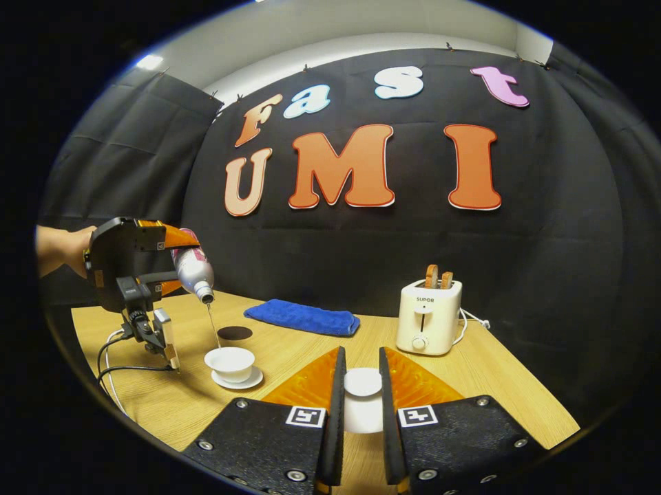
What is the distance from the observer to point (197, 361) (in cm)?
32.3

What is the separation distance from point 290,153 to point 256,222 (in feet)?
1.057

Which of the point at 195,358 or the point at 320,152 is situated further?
the point at 320,152

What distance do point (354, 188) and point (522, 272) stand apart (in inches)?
21.97

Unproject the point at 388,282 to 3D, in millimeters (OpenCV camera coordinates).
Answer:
(167, 115, 613)

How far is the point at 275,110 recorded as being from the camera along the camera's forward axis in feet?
2.649

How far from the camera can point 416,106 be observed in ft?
1.690

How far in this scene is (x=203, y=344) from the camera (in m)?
0.409

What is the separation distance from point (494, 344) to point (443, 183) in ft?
1.571

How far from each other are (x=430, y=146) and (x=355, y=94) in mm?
390

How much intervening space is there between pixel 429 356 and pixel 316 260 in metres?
0.470

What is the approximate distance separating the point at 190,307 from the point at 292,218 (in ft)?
1.749

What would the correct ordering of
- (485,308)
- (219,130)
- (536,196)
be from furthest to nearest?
(219,130) → (485,308) → (536,196)

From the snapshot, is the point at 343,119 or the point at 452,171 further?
the point at 343,119

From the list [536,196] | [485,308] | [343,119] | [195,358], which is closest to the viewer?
[195,358]

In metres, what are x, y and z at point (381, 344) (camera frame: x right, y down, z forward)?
(0.113, 0.256, 0.452)

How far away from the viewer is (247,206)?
83.6 centimetres

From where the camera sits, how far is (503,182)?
417mm

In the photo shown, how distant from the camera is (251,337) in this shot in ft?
1.577

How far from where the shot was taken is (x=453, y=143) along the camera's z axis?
474 mm

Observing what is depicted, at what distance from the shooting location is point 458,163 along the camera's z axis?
471 millimetres

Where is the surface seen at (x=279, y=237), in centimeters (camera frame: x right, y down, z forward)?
(-18.1, -4.0, 76.7)

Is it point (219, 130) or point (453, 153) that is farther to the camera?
point (219, 130)
